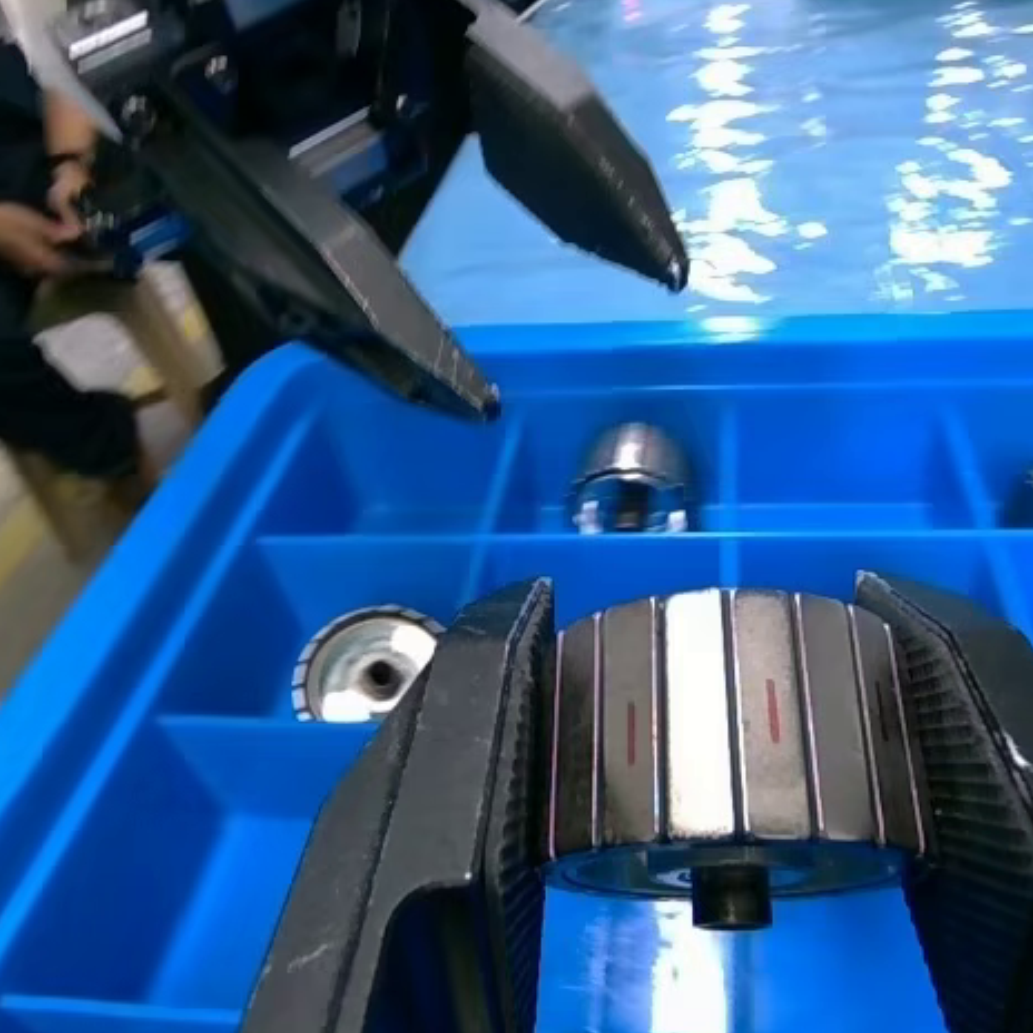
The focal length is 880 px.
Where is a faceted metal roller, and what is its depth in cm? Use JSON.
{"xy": [733, 755], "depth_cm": 7.0}
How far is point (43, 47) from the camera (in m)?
0.130
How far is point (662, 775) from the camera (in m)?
0.071
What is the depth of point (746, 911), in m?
0.075
